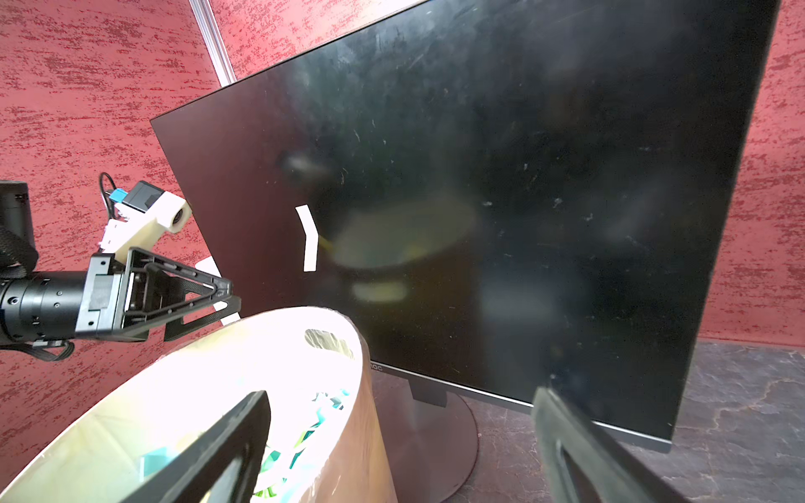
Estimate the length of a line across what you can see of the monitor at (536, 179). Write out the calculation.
Physical size ~ 48.7 cm
Edge pixels: (204, 96), (722, 226)
Size in the image = sqrt((722 - 204)**2 + (226 - 96)**2) = 534 px
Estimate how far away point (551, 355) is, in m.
0.262
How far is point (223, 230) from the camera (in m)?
0.443
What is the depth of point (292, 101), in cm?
28.3
